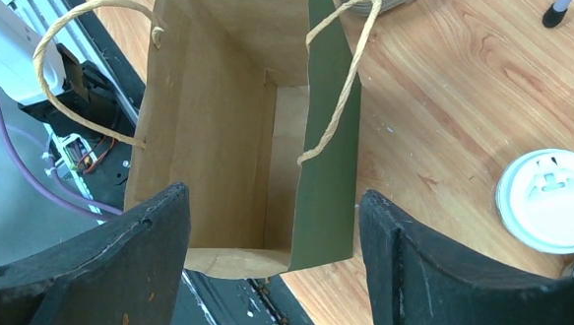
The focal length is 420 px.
[request] the camera and the paper bag at pixel (324, 194) more than 20 cm apart?
[reply] yes
[request] Kindly provide the distance between the paper bag at pixel (324, 194) and pixel (443, 220). [centimetres]
[reply] Close to 20 cm.
[request] Along the optical axis, what's the offset from pixel (342, 66) to pixel (447, 179) in centimetres?
[reply] 14 cm more distance.
[request] What depth does the camera see pixel (443, 220) at in centimetres?
[reply] Maybe 47 cm.
[request] Camera distance of pixel (380, 183) in centimetres?
[reply] Roughly 50 cm from the viewpoint.
